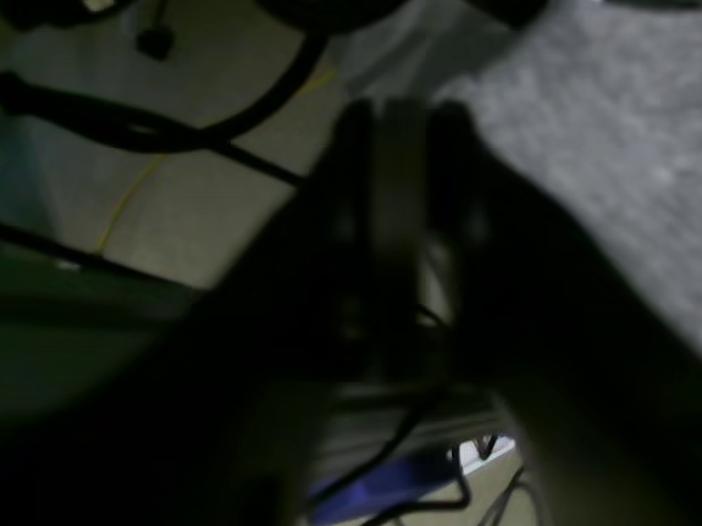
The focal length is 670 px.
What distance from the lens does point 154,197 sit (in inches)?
61.64

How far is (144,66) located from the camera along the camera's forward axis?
5.565 feet

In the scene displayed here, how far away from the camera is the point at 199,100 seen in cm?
158.2

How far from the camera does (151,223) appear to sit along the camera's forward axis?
155.4cm
